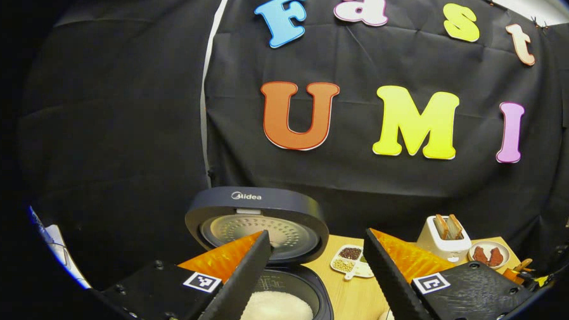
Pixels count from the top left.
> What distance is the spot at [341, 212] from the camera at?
76.3 cm.
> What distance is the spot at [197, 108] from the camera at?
81.5 cm.
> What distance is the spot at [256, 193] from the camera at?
24.8 cm.
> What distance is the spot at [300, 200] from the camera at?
25.9 cm.
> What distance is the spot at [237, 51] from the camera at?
78.4 cm.
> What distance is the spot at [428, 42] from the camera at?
49.9 cm.
